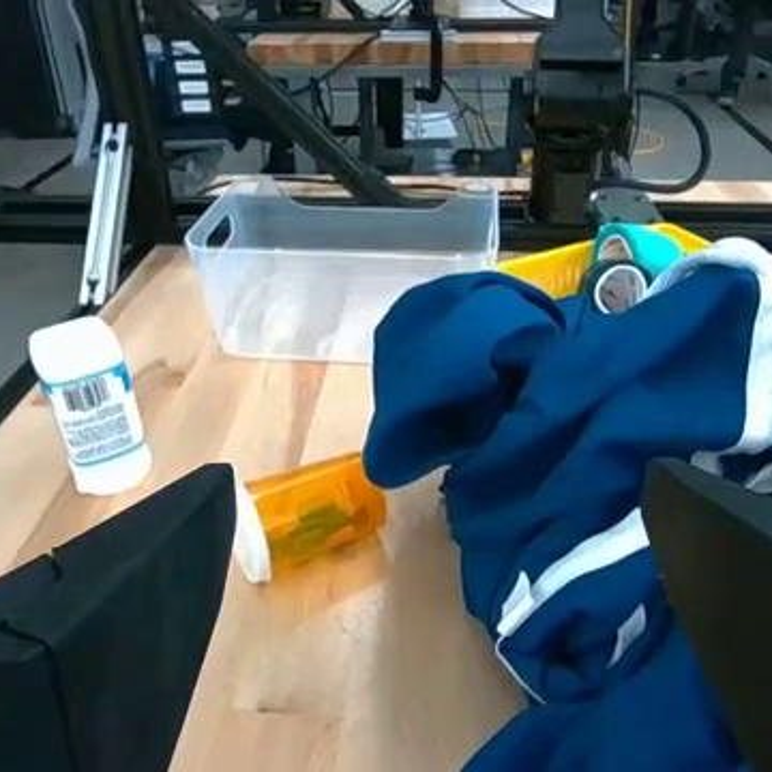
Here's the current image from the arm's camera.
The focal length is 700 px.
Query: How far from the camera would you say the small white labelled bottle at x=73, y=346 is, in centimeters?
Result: 33.0 cm
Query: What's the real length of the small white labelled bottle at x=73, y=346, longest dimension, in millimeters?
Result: 91 mm
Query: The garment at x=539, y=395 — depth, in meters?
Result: 0.218 m
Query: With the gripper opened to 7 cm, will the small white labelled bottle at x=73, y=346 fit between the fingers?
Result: yep
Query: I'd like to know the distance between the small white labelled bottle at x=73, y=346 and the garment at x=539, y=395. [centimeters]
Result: 22.8 cm
